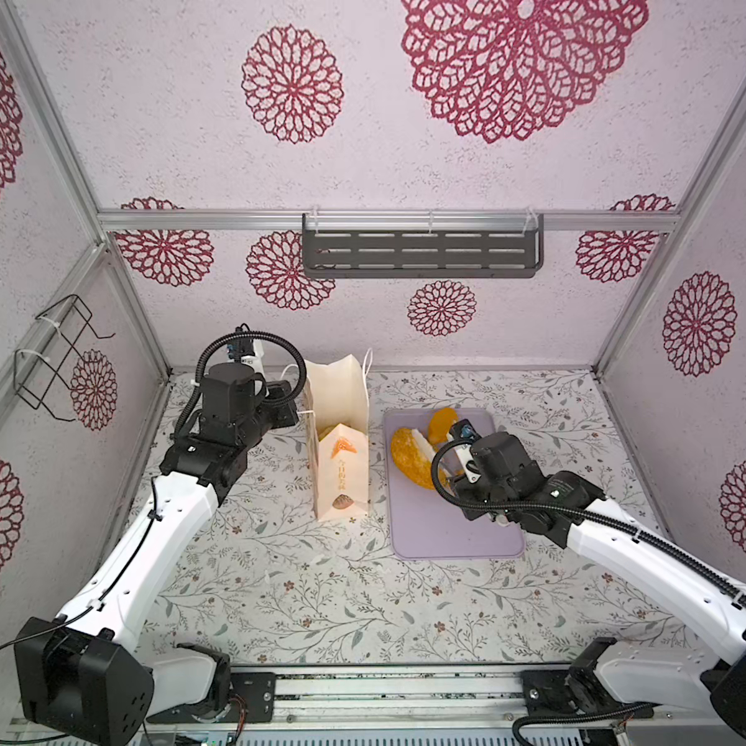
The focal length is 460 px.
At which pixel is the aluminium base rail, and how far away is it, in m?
(445, 697), 0.767 m
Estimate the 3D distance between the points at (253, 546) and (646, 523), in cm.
81.0
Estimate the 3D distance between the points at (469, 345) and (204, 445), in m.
0.86
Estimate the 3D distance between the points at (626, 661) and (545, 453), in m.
0.53
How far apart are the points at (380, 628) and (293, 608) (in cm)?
16.4
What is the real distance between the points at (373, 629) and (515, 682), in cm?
25.5
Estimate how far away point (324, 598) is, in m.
0.86
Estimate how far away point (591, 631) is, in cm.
82.4
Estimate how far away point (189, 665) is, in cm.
59.4
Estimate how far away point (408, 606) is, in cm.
85.8
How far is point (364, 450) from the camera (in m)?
0.80
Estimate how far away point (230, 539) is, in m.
0.94
